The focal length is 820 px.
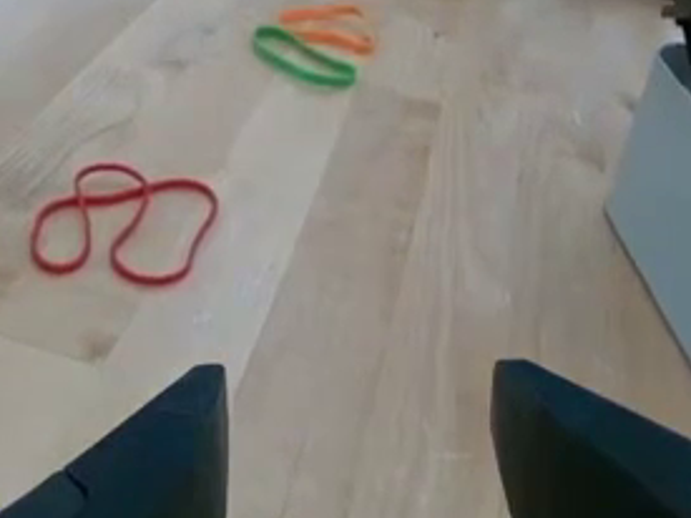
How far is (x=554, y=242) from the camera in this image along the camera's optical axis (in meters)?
0.383

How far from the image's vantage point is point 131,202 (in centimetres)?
34.4

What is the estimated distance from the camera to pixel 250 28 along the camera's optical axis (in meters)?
0.488

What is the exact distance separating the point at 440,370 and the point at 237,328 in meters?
0.077

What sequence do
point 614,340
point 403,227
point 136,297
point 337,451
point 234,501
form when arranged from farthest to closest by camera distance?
point 403,227
point 614,340
point 136,297
point 337,451
point 234,501

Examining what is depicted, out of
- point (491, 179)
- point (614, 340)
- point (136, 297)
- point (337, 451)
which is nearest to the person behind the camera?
point (337, 451)

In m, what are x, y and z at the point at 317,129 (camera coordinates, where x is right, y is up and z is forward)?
(-0.015, 0.066, 0.418)

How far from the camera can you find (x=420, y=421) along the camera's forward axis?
28.6cm

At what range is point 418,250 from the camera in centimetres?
36.0

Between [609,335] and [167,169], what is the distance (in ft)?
0.667

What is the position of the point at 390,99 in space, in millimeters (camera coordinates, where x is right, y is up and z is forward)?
(24, 89, 456)

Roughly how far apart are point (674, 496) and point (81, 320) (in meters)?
0.250

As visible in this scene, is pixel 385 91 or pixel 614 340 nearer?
pixel 614 340

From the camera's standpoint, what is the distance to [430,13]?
1.833 feet

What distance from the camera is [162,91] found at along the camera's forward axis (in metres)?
0.417

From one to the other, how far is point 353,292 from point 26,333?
126 mm

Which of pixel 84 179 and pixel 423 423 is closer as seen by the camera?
pixel 423 423

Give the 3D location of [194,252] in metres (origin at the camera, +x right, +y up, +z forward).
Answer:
(-0.062, 0.003, 0.328)

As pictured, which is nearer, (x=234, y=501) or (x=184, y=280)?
(x=234, y=501)

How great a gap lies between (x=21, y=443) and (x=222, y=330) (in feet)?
0.270

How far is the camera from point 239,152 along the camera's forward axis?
38.8cm

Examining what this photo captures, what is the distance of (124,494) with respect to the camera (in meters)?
0.069

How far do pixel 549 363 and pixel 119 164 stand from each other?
7.98 inches
